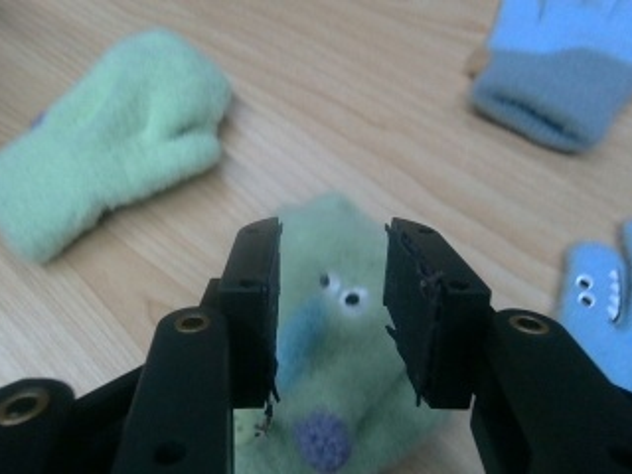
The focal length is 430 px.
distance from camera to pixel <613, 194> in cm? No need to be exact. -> 19 cm.
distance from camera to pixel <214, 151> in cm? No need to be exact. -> 17 cm.
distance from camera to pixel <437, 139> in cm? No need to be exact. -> 20 cm.
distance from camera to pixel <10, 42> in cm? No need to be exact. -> 23 cm.
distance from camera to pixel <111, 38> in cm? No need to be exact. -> 23 cm.
